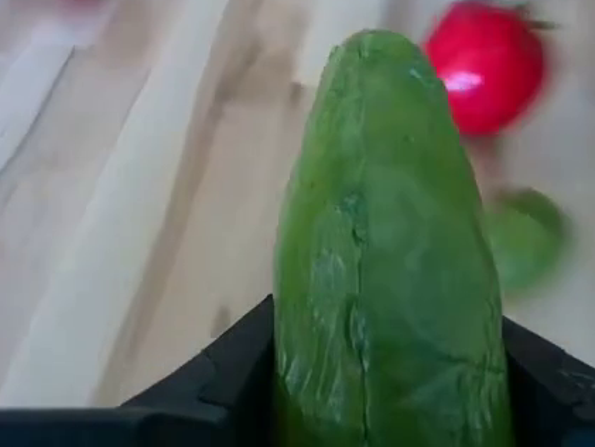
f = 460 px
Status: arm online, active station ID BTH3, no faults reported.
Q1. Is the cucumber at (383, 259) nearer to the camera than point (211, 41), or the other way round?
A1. Point (211, 41) and the cucumber at (383, 259) differ in depth, and the closer of them is the cucumber at (383, 259).

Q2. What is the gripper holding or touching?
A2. A long green vegetable, like a cucumber

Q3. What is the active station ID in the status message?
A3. BTH3

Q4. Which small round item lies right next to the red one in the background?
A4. A round green one, like a lime

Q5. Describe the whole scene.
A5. A large green vegetable, like a cucumber, fills the middle of the view between dark gripper fingers. Behind it, out of focus, are a shiny red round item and a smaller green round one. The background is a pale beige surface with whitish strips running across it.

